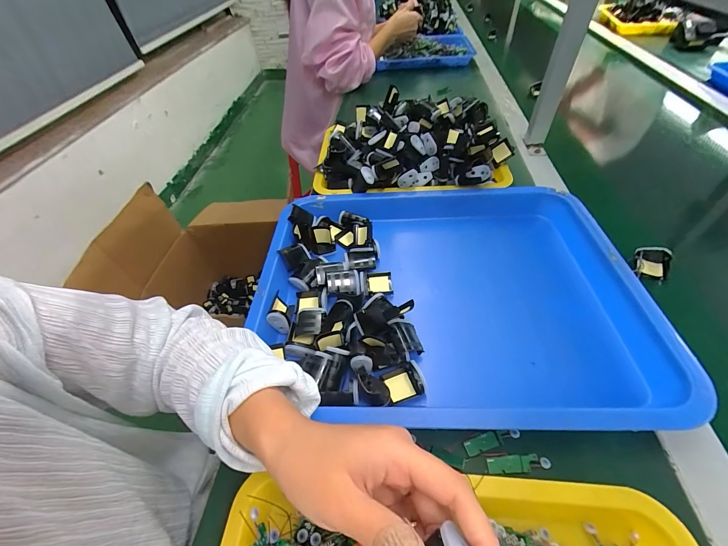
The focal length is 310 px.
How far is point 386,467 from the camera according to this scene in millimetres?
154

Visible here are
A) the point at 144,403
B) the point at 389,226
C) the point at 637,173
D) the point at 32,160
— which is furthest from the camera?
the point at 637,173

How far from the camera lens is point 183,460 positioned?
330 millimetres

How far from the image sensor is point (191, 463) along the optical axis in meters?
0.336

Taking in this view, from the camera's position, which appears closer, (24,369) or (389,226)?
(24,369)

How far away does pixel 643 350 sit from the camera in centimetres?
32.2

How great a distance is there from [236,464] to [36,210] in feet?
5.127

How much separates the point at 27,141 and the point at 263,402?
1.747 m

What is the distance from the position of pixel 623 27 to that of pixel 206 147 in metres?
2.582

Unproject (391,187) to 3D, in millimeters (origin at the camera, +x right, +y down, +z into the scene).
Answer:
(46, -142, 508)

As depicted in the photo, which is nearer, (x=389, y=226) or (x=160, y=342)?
(x=160, y=342)

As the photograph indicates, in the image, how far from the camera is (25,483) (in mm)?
173

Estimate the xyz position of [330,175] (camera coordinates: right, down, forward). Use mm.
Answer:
(-57, -167, 529)

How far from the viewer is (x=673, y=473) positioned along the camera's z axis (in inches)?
10.22

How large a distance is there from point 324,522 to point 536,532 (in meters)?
0.191

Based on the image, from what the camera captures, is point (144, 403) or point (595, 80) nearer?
point (144, 403)

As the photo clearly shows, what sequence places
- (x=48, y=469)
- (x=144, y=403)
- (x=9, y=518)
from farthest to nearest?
(x=144, y=403) > (x=48, y=469) > (x=9, y=518)

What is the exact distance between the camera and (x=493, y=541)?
0.134 meters

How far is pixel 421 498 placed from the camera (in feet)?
0.522

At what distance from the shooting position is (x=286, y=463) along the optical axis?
171 mm

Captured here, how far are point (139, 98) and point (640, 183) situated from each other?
2.634m

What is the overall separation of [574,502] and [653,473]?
99 mm

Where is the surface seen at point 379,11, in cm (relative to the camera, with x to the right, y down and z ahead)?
(6.3, -106.8, 125.6)
